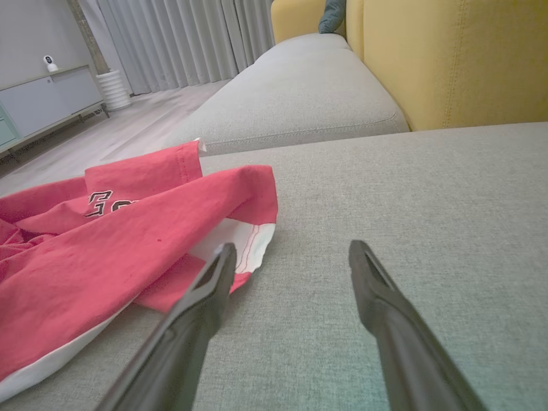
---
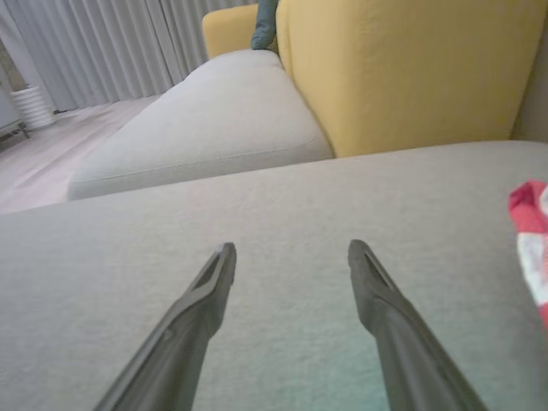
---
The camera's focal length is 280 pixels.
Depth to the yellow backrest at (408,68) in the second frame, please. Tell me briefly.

42.5cm or so.

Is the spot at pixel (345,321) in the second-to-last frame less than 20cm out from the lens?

yep

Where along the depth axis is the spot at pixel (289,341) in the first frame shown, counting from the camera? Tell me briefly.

14.8cm or so.

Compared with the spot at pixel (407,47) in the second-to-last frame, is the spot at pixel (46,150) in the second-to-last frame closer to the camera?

nope

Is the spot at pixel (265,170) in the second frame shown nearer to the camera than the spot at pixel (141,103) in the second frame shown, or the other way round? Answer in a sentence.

The spot at pixel (265,170) in the second frame shown is in front.

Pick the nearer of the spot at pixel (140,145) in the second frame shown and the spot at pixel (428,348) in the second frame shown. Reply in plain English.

Should be the spot at pixel (428,348) in the second frame shown.

